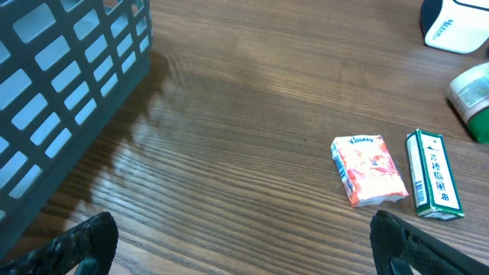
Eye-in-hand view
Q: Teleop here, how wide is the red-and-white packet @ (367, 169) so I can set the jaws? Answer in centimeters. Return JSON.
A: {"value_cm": 5.4}
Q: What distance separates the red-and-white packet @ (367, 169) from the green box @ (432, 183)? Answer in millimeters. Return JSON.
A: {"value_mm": 69}
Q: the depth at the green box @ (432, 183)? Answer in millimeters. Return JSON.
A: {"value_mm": 247}
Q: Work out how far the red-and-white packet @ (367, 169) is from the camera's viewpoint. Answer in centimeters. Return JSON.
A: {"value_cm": 24.6}
